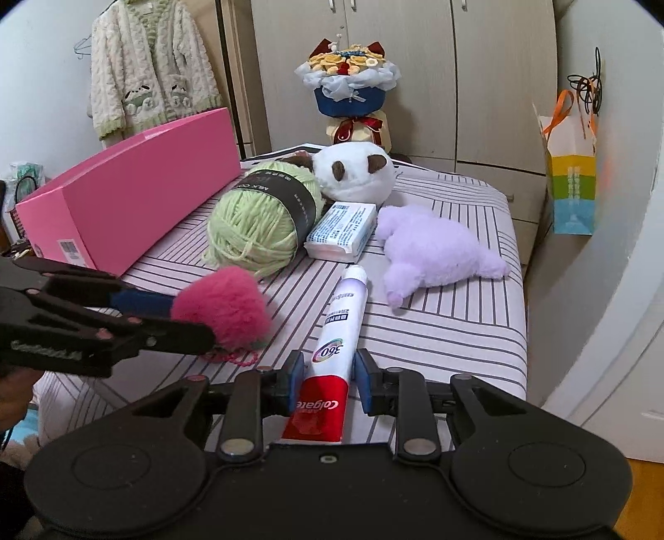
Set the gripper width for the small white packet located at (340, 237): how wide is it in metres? 0.04
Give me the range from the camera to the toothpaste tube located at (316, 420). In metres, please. 0.12
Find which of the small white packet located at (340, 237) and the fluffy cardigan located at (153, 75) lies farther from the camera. fluffy cardigan
